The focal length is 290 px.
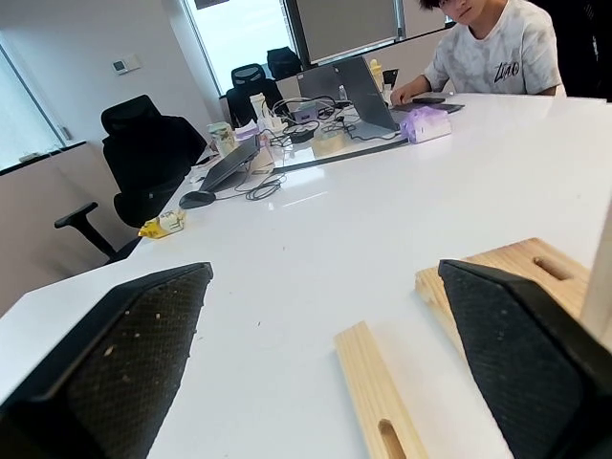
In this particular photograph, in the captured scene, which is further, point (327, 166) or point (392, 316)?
point (327, 166)

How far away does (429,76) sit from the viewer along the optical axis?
1.216 meters

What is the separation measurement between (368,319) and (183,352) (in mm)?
251

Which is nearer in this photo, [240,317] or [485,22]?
[240,317]

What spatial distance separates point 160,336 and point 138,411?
1.6 cm

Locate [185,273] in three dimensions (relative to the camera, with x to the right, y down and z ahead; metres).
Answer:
(-0.037, 0.007, 0.082)

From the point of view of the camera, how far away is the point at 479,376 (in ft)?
0.244

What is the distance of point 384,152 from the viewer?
0.753 metres

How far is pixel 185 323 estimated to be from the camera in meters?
0.080

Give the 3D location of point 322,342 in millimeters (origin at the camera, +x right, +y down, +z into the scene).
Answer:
(7, 96, 297)

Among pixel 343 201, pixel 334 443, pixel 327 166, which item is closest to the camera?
pixel 334 443

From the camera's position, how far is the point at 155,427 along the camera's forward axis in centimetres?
6.6

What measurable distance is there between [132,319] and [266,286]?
34.5 centimetres

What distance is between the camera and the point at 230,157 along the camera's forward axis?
1.001 metres

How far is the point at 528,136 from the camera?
0.594 metres

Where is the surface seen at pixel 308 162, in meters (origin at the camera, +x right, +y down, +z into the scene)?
(-0.022, -0.257, 0.850)

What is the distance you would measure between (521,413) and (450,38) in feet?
4.568

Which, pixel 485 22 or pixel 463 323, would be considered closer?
pixel 463 323

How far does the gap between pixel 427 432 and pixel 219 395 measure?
18.5cm

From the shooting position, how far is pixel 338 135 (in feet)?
2.873

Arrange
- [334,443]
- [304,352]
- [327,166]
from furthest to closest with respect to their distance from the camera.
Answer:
[327,166] → [304,352] → [334,443]

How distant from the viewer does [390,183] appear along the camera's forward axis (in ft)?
1.920

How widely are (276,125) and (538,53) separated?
101.4 cm
